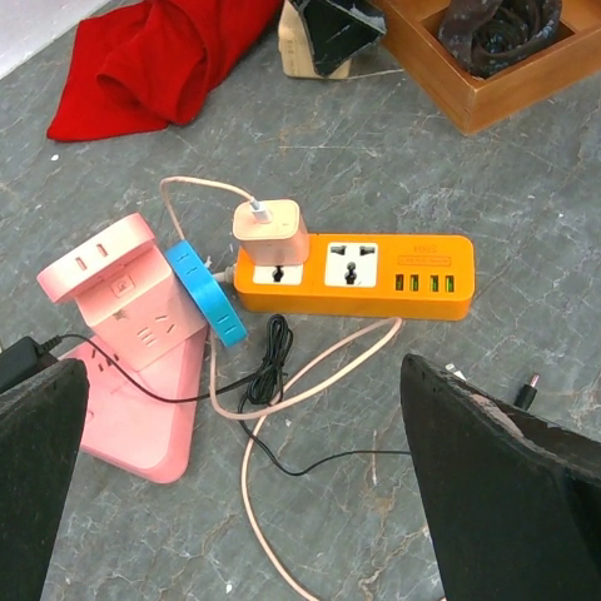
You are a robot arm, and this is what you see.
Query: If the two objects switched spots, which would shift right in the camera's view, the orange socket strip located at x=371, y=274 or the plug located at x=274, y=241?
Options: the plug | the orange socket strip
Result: the plug
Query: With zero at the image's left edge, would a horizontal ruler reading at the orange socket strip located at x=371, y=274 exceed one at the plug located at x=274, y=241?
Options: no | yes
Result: yes
